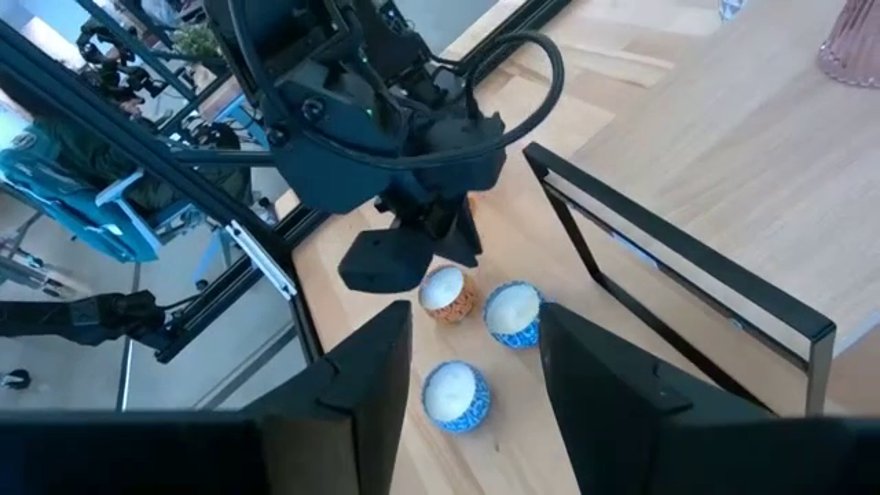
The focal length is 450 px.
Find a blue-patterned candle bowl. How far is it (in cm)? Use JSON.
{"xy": [457, 400], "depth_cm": 39.9}
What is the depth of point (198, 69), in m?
1.915
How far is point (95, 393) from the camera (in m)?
2.686
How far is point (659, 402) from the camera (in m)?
0.061
